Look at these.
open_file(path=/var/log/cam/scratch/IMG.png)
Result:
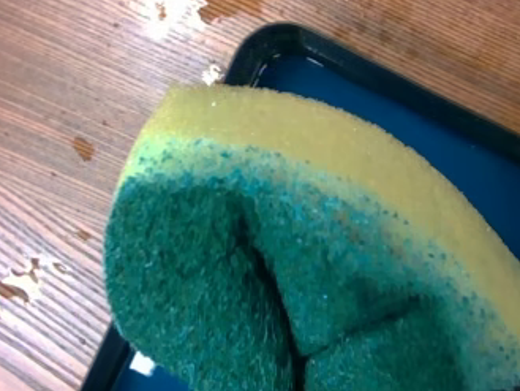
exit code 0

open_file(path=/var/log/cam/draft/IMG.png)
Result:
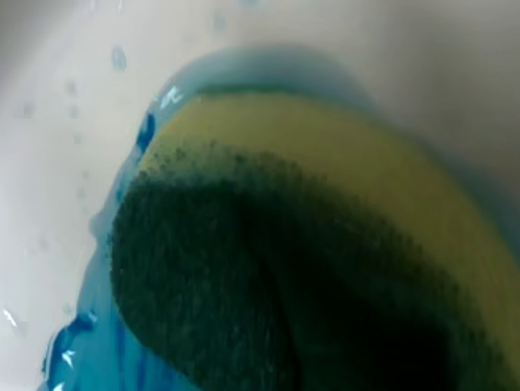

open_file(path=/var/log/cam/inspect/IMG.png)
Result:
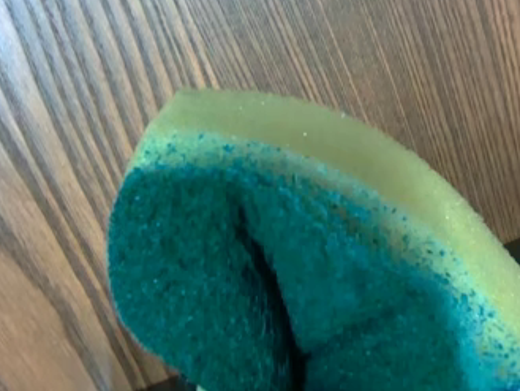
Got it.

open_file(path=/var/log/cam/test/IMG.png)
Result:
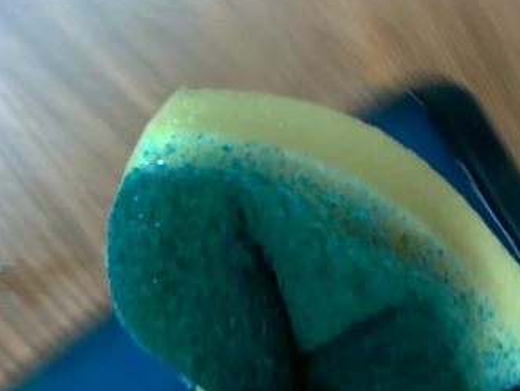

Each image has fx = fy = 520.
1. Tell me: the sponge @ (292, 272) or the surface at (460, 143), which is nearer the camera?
sponge @ (292, 272)
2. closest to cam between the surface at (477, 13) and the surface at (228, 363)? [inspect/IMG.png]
surface at (228, 363)
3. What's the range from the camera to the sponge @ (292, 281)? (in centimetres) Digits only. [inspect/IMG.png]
7.3
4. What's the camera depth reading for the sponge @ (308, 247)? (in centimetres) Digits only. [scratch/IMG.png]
6.6
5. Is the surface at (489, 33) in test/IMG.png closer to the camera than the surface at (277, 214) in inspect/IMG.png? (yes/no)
No
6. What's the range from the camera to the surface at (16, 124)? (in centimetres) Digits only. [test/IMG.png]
21.3
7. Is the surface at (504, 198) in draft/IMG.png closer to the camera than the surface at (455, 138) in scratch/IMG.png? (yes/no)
Yes
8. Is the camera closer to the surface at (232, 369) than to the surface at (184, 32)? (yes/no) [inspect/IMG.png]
Yes
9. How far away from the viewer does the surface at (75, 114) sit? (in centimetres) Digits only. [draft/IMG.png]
8.1
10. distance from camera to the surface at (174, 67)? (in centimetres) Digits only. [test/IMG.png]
21.3
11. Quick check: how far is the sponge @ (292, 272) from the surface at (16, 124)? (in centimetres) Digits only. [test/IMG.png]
18.1
